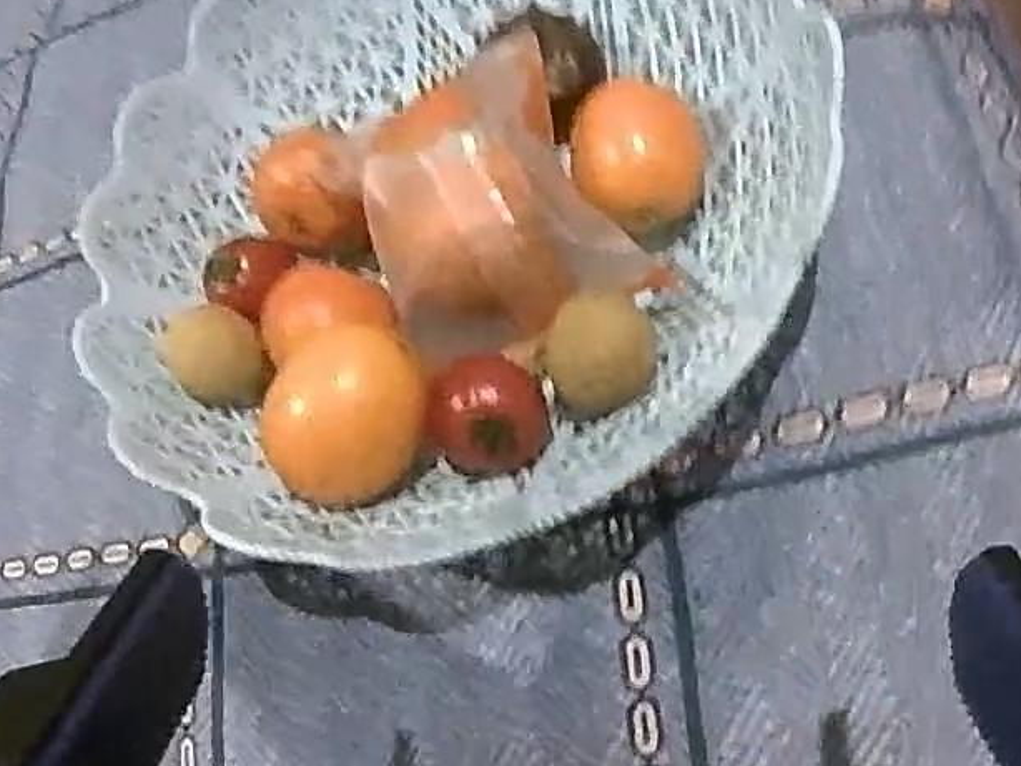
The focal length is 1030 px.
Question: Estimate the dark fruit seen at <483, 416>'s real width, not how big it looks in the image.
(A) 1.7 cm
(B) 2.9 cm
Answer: B

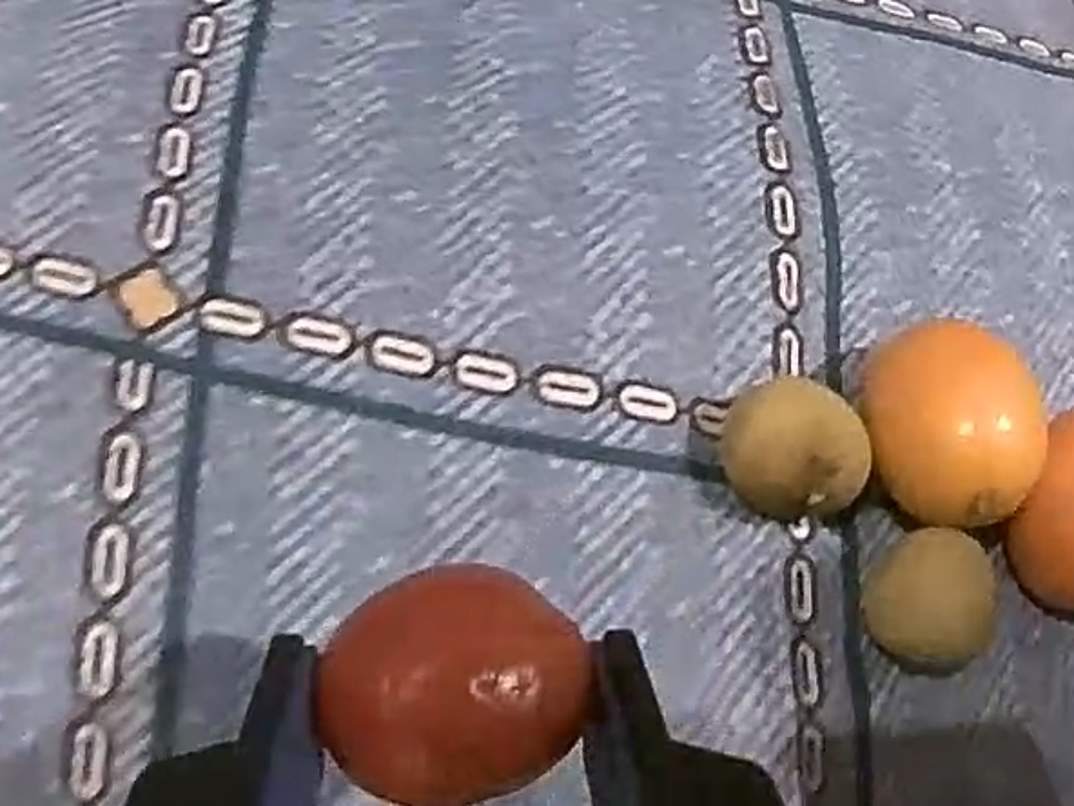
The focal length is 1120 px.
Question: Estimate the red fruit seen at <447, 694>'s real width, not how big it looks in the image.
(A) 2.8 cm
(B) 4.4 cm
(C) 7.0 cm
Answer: A

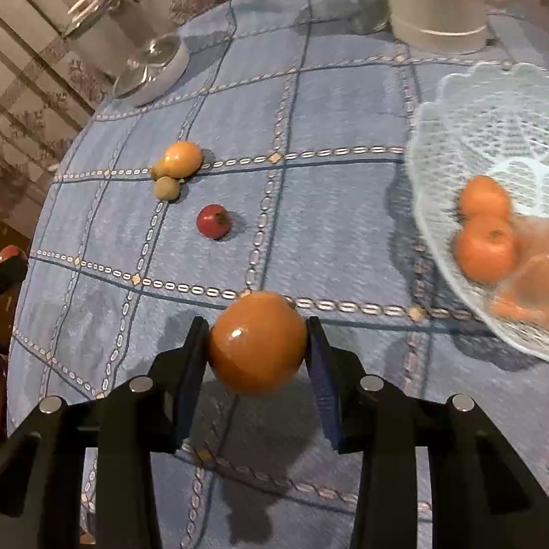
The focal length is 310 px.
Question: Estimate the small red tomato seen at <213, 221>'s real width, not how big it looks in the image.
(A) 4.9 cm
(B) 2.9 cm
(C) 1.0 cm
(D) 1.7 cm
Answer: B

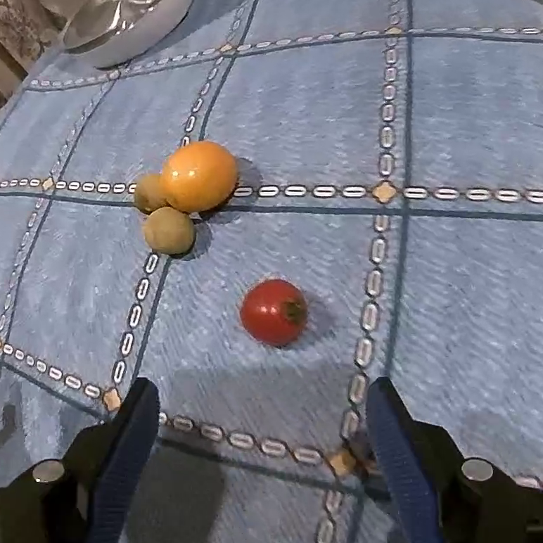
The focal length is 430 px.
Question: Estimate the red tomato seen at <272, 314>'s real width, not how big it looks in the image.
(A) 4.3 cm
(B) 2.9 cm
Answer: B

